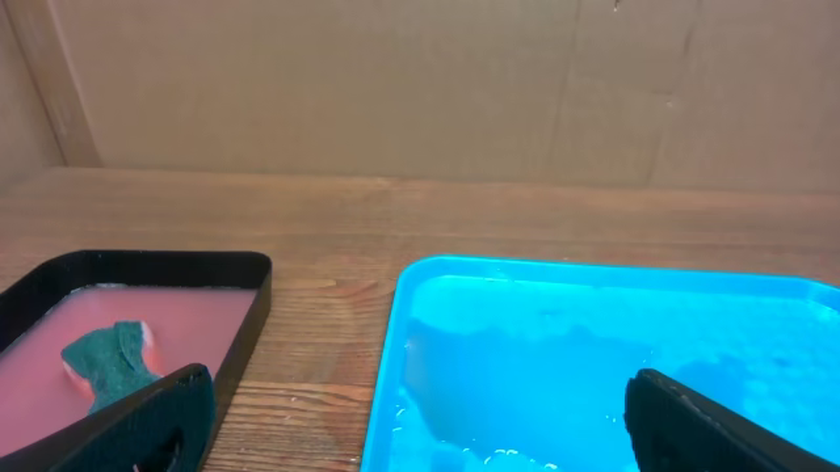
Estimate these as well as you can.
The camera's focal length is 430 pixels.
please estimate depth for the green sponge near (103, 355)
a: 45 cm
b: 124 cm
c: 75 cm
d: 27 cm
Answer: d
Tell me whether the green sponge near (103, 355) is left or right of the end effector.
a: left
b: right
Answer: a
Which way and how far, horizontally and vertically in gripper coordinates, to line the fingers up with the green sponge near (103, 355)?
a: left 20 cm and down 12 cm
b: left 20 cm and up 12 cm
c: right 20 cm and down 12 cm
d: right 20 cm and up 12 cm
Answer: a
